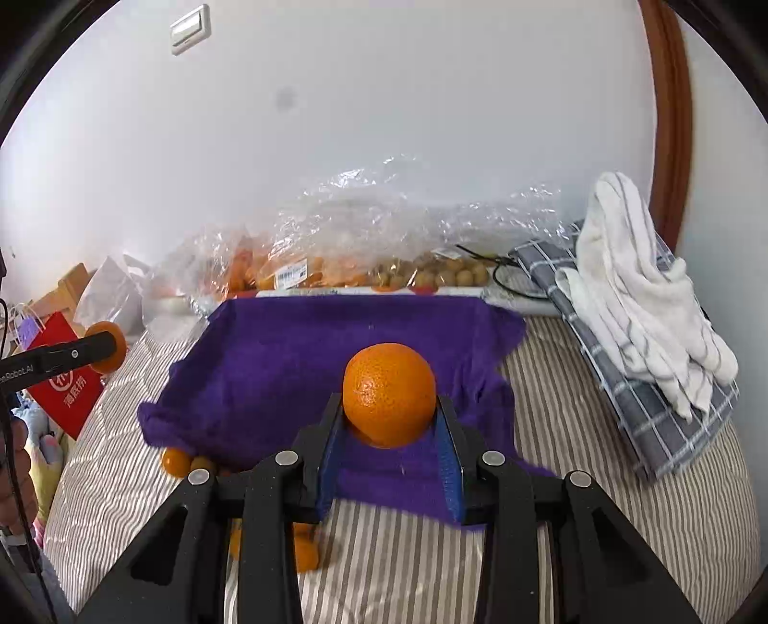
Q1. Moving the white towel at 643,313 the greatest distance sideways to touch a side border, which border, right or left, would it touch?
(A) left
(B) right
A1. A

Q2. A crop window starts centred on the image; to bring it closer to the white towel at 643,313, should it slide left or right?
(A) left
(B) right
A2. B

